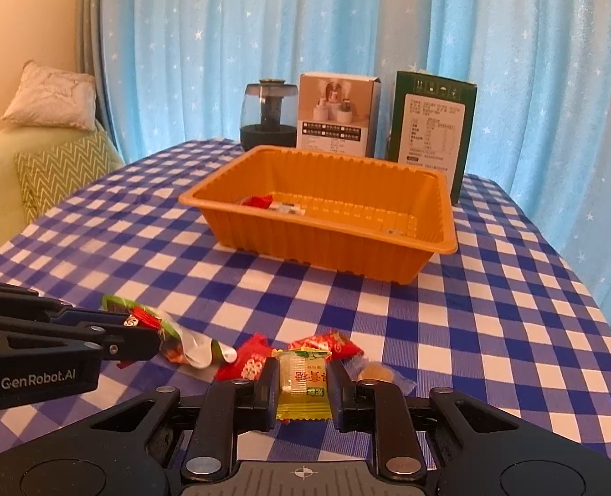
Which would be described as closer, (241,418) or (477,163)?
(241,418)

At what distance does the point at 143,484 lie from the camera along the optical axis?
0.142ft

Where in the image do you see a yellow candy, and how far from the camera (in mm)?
[302, 383], 115 mm

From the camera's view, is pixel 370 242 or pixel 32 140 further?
pixel 32 140

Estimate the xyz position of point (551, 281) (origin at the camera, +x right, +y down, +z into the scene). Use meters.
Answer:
(0.307, 0.033, 0.343)

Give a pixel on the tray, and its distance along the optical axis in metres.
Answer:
(326, 238), 0.310 metres

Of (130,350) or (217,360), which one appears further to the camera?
(217,360)

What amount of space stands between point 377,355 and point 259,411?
0.591 feet

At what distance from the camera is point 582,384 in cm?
20.6

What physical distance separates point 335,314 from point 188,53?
3.588 ft

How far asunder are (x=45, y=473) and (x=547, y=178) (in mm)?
934

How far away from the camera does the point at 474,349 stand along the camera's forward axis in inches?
9.80

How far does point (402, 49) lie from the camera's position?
0.650 m

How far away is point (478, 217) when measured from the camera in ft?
1.590

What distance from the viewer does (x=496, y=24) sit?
56.3 centimetres

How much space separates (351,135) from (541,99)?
1.711 feet

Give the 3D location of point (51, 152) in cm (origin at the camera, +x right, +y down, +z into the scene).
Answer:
(-94.2, -39.0, 98.4)

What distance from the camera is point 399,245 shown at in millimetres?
278

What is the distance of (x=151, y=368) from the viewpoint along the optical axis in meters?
0.217
